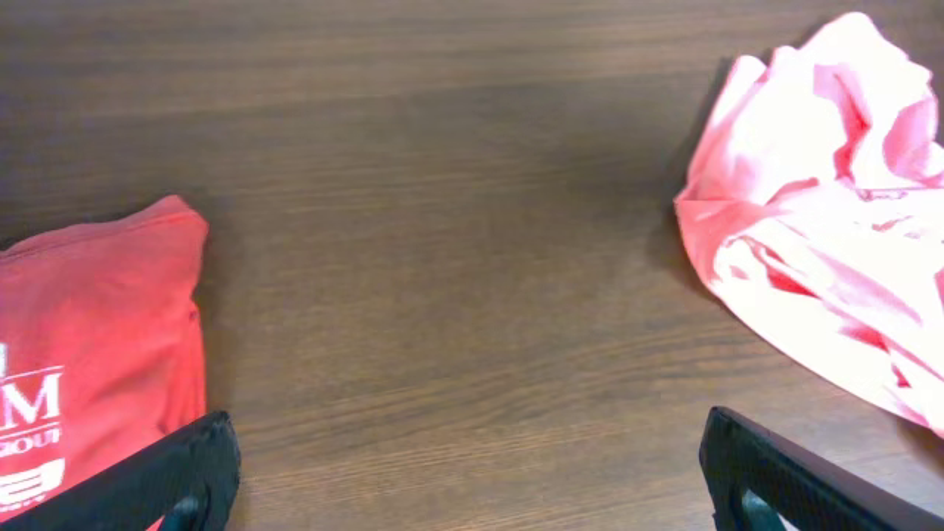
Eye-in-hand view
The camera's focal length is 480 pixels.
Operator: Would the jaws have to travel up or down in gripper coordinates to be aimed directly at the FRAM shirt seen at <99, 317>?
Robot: down
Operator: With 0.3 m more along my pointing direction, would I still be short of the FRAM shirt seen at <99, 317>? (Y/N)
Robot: N
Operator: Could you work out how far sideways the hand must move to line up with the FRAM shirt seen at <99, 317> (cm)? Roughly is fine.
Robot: left 22
